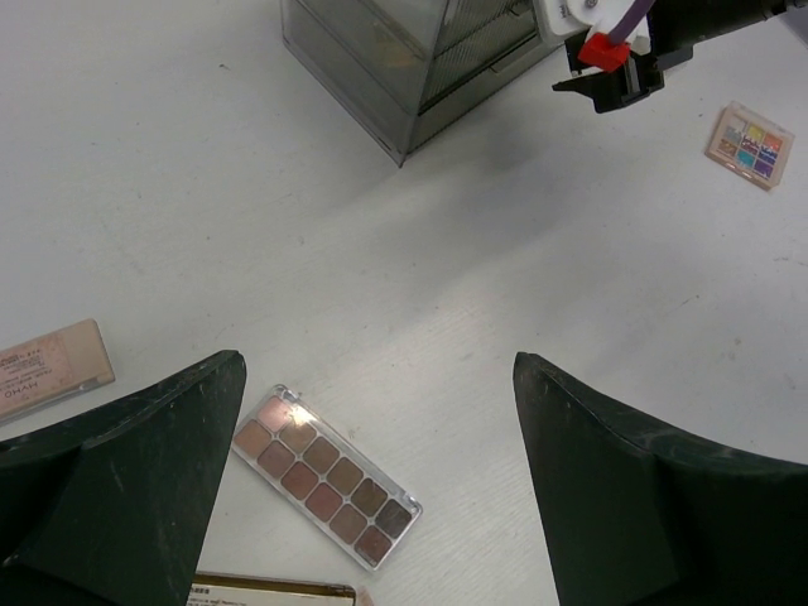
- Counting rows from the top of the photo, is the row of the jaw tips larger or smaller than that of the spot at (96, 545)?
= smaller
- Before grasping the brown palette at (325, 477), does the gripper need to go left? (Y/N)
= Y
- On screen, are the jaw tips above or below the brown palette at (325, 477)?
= above
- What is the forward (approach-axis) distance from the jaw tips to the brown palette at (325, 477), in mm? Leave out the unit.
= 38
